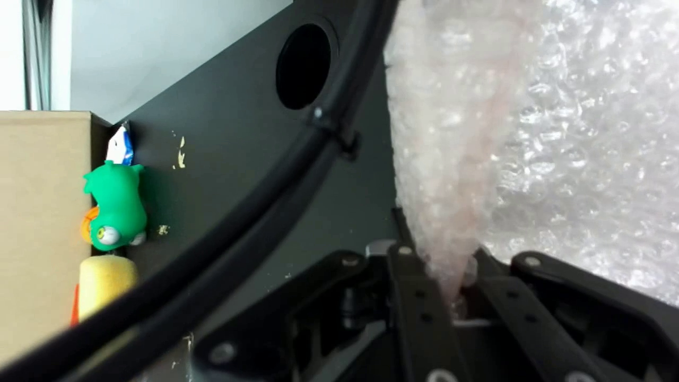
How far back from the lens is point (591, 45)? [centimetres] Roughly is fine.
Approx. 19 centimetres
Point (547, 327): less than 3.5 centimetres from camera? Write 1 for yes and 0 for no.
0
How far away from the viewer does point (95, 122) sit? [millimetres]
Approx. 648 millimetres
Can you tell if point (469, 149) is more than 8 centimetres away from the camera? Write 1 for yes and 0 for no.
1
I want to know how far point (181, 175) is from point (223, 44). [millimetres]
Approx. 864 millimetres
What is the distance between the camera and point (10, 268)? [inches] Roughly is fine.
Approx. 23 inches
